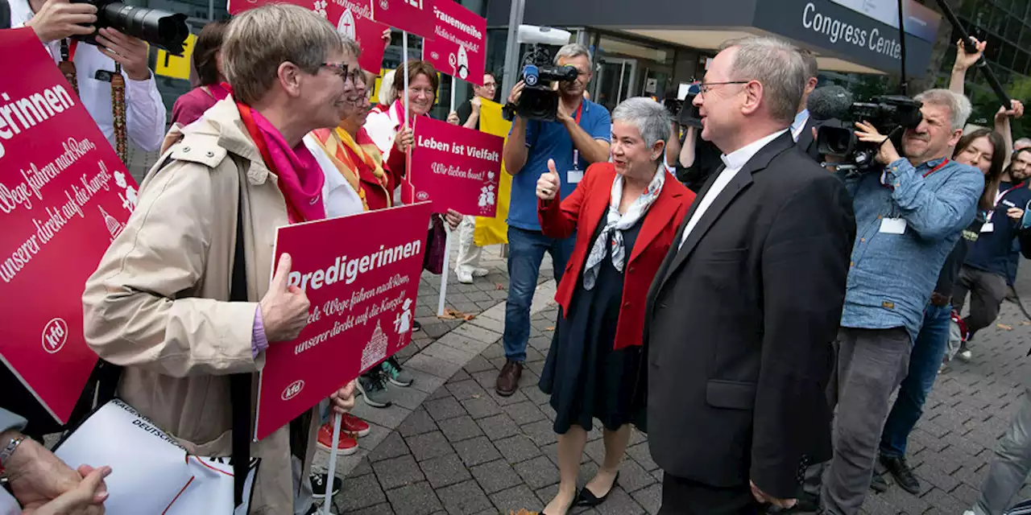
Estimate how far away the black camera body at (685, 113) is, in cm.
366.4
